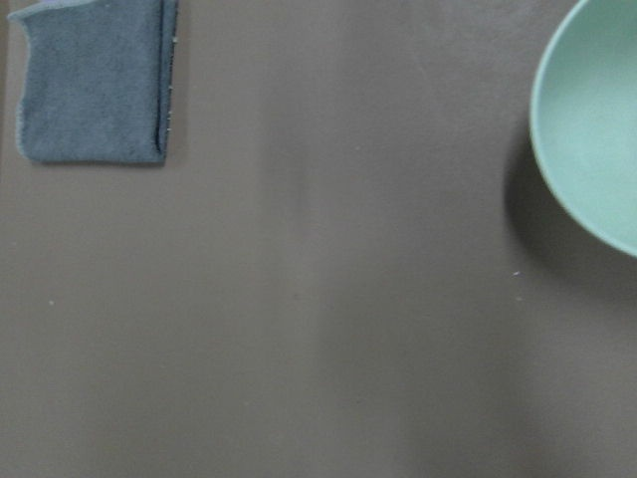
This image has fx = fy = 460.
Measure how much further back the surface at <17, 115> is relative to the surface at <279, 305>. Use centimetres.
5.3
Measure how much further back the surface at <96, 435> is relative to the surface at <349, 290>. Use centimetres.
5.9
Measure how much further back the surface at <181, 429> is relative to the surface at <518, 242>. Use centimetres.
6.7
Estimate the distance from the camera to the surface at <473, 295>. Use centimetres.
26.4
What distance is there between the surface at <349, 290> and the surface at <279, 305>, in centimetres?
4.9
